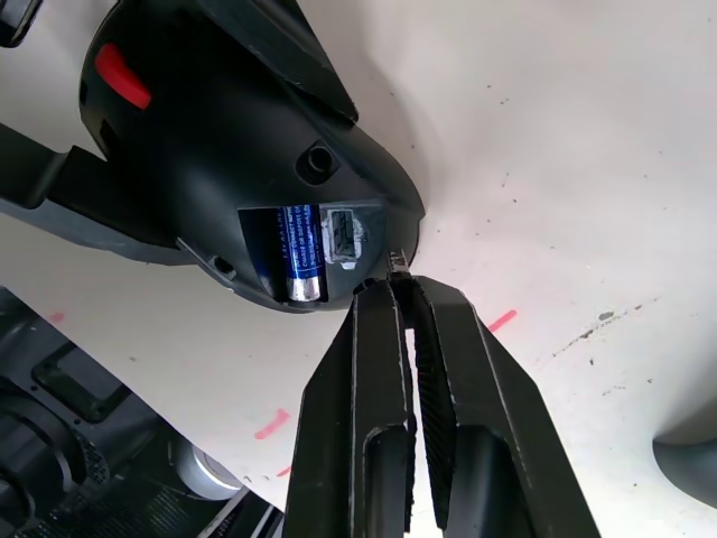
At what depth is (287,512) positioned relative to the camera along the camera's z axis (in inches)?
2.08

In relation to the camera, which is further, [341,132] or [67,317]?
[67,317]

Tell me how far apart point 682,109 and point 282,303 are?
0.415 feet

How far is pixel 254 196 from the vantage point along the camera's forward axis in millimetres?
113

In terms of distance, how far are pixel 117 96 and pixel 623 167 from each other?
144 mm

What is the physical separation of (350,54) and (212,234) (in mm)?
66

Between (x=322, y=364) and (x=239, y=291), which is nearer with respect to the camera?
(x=322, y=364)

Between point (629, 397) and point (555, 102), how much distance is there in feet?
0.359

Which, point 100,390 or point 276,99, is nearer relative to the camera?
point 276,99

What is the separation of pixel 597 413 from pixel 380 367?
5.39 inches

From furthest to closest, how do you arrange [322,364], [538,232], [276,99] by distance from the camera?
1. [538,232]
2. [276,99]
3. [322,364]

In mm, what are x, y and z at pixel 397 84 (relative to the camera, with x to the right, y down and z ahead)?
(11, -54, 132)

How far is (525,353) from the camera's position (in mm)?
157

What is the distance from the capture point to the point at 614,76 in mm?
122

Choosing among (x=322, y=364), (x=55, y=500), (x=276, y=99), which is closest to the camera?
(x=322, y=364)

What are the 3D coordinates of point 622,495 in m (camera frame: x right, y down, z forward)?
(0.107, 0.094, 0.177)

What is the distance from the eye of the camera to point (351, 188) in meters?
0.116

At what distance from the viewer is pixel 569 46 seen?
0.396 feet

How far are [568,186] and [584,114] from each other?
21 mm

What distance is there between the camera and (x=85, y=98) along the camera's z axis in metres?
0.121

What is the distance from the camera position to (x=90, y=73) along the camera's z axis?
0.118 meters

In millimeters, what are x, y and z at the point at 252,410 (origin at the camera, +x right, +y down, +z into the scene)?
(-44, 61, 184)

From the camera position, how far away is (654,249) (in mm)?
138
